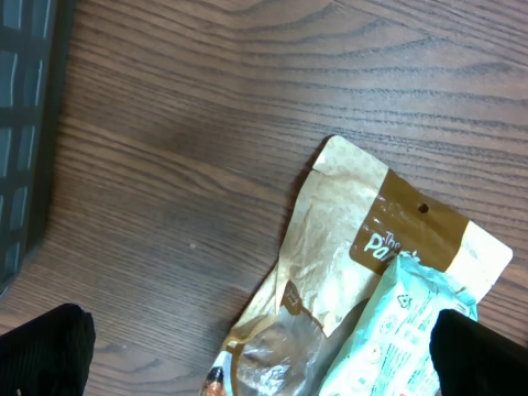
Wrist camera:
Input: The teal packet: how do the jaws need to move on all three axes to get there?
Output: 7.6 centimetres right / 11.2 centimetres down / 7.8 centimetres forward
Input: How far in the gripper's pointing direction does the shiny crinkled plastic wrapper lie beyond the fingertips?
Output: 12.1 centimetres
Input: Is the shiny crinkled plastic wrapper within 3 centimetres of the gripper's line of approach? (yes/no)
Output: no
